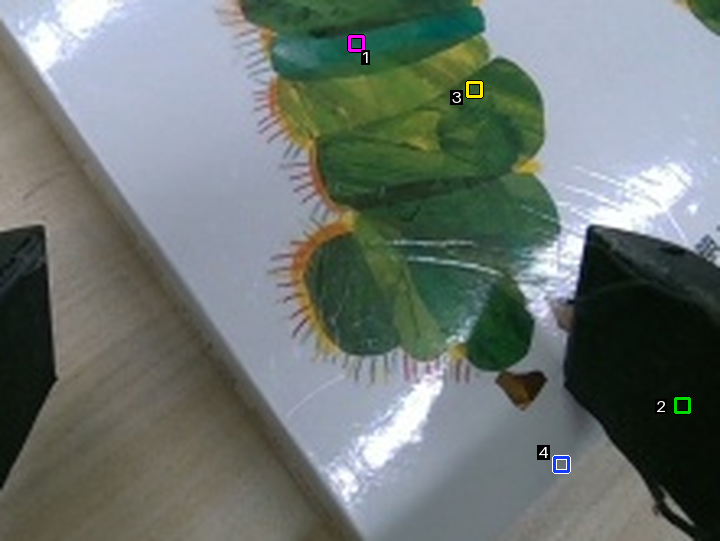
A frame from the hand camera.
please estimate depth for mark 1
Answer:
10.2cm.
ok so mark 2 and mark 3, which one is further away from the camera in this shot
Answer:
Mark 3.
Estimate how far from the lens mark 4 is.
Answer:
9.5cm.
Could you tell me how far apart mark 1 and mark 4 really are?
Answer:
6.3cm.
